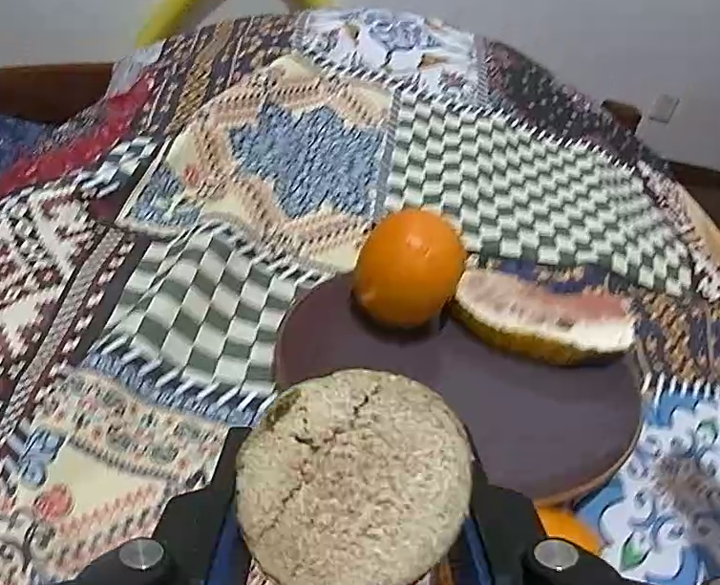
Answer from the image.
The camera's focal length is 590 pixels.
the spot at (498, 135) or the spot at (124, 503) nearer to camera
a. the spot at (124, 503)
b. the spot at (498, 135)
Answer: a.
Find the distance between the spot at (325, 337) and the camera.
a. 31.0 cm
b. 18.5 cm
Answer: a.
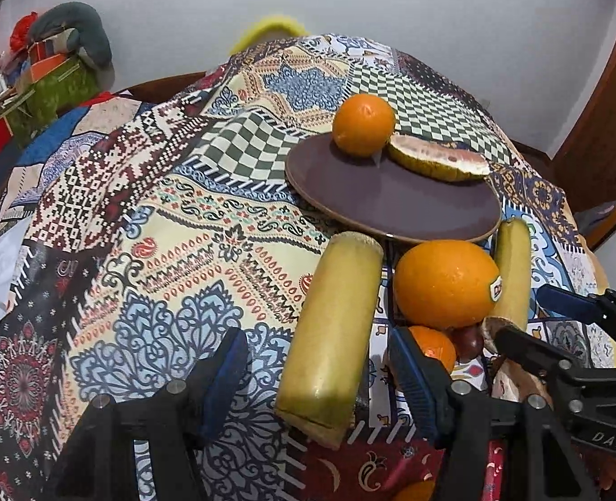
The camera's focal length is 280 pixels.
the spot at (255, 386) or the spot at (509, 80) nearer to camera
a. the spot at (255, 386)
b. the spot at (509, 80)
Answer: a.
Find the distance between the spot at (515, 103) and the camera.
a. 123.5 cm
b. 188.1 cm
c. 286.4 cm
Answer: a.
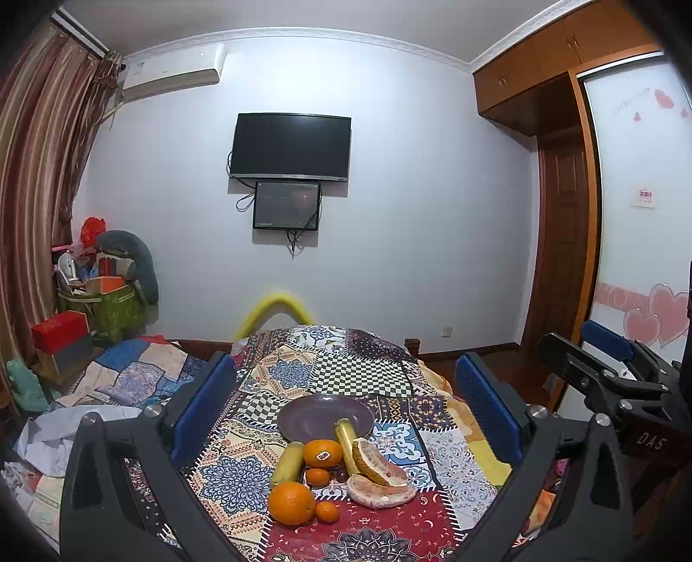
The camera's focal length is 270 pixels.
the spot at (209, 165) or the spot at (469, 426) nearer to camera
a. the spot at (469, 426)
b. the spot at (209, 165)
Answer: a.
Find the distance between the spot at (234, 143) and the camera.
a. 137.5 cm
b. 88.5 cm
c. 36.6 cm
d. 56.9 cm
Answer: a.
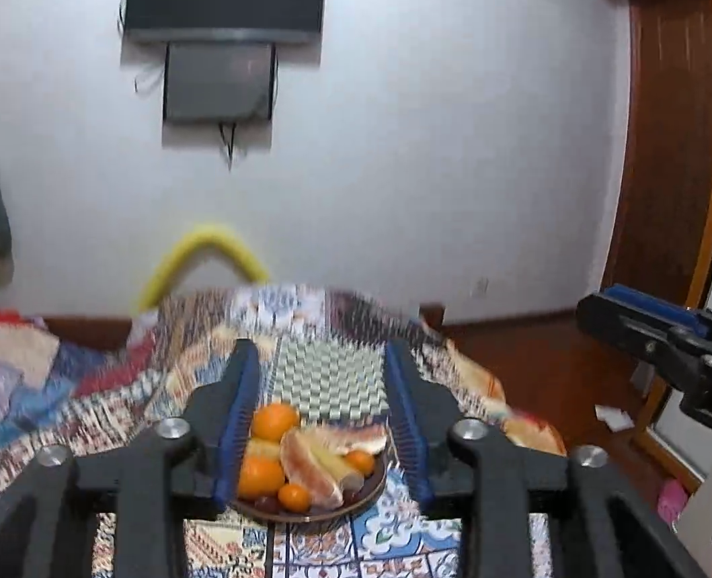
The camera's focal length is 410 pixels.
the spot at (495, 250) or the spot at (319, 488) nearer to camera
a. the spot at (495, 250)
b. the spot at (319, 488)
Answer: b.
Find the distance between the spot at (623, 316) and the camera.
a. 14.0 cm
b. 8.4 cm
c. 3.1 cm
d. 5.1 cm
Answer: a.
